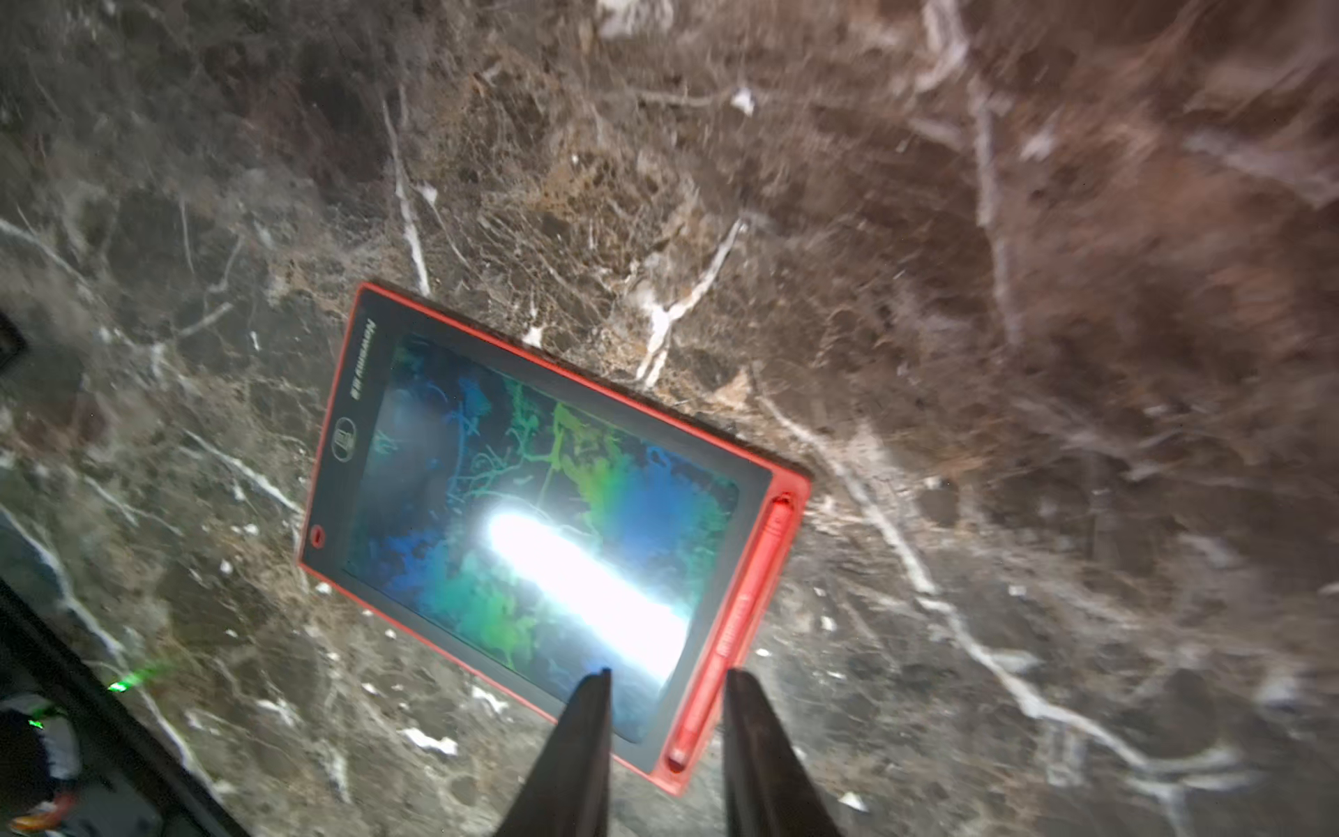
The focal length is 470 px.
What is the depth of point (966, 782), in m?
0.18
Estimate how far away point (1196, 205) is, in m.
0.15
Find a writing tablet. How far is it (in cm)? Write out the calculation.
Pixel: (544, 463)
Edge pixels: (319, 445), (752, 637)
Apparent size = sqrt((752 - 319)^2 + (637 - 445)^2) = 474 px
Real size ≈ 22.8 cm
Depth = focal length * real size / apparent size = 470 * 22.8 / 474 = 22.6 cm
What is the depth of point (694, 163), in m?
0.19
